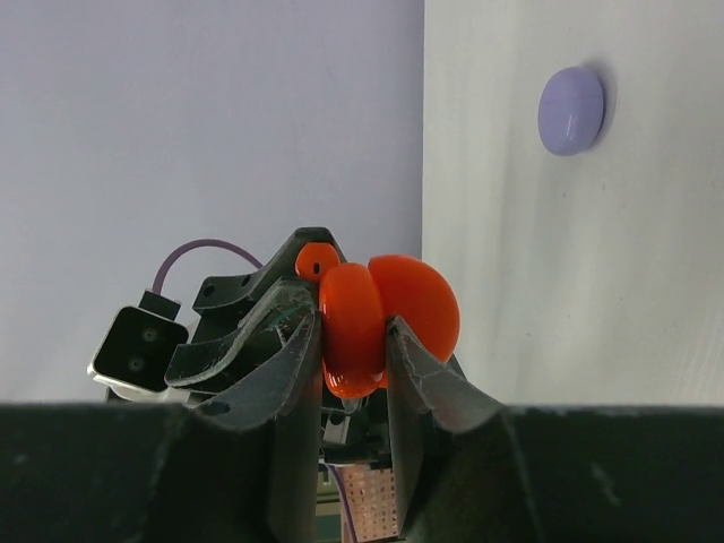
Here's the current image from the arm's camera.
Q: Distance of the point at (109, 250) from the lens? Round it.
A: 77 centimeters
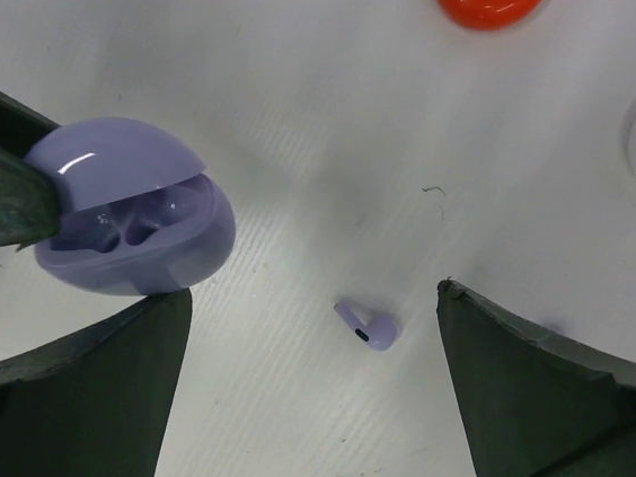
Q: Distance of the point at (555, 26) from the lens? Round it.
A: 19 centimeters
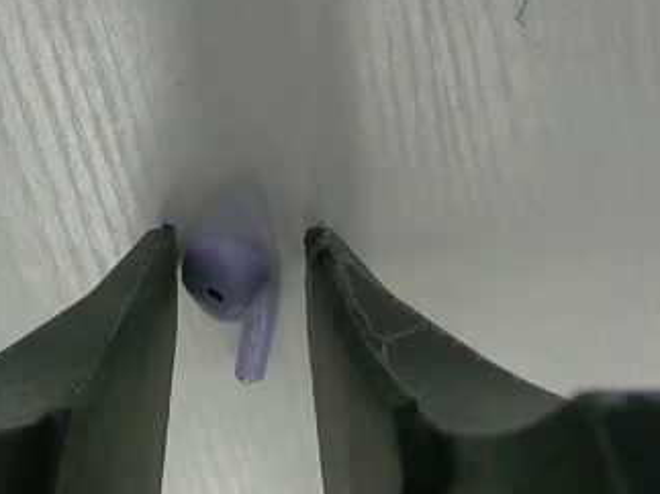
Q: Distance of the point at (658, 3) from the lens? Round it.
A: 13 centimeters
